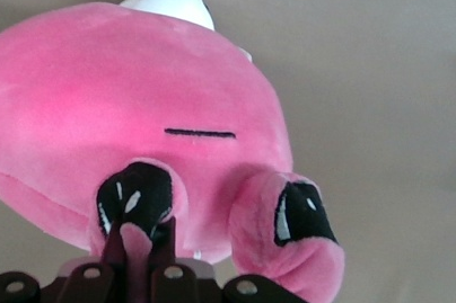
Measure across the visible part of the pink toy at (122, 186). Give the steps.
True size ≈ 12.6 cm
Opposite edges: (36, 224), (282, 117)
Apparent size = √((282 - 36)² + (224 - 117)²) = 268 px
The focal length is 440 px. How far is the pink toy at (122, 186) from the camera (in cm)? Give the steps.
Distance from the camera = focal length × true size / apparent size = 440 × 12.6 / 268 = 20.7 cm
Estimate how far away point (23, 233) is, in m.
0.57
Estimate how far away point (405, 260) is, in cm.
77.0
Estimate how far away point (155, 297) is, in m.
0.10
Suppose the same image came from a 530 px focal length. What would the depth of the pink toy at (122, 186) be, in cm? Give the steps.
Distance from the camera = focal length × true size / apparent size = 530 × 12.6 / 268 = 24.9 cm
